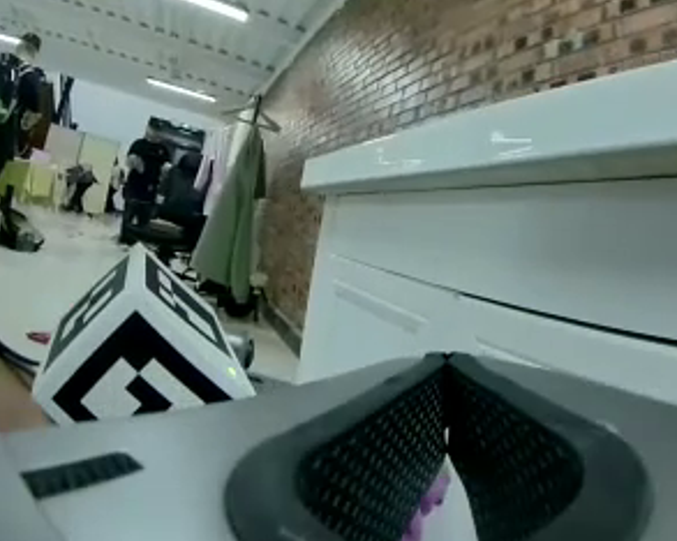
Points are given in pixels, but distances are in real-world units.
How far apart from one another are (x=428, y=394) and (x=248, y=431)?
50 millimetres

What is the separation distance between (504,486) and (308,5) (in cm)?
401.8

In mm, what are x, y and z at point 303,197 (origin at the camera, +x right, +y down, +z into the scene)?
(-232, -458, 2274)

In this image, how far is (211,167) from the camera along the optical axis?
2961mm

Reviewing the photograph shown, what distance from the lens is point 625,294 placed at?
0.160 metres

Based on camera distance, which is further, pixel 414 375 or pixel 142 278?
pixel 142 278

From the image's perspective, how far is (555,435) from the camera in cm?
6.5

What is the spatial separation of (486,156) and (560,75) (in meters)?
0.706

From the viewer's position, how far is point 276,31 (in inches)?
138.04

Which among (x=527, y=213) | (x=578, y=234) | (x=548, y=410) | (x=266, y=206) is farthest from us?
(x=266, y=206)

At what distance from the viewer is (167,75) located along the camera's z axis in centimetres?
516.3

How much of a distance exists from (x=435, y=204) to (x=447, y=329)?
12.0 cm

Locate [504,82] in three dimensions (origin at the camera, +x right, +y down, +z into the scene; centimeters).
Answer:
(44.7, -52.0, 79.8)

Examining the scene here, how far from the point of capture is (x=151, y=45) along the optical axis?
14.528ft

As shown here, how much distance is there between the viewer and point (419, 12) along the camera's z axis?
124.4 cm

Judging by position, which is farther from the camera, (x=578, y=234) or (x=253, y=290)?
(x=253, y=290)

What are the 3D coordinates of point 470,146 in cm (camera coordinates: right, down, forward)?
(9.3, -8.8, 22.9)

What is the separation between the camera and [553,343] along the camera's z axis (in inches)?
8.05

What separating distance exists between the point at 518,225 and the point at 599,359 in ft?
0.366

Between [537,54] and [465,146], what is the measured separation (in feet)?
2.532

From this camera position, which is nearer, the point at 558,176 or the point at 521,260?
the point at 558,176

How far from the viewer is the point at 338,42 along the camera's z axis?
2154mm

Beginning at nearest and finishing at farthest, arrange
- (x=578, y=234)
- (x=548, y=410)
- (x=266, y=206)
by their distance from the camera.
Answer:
1. (x=548, y=410)
2. (x=578, y=234)
3. (x=266, y=206)
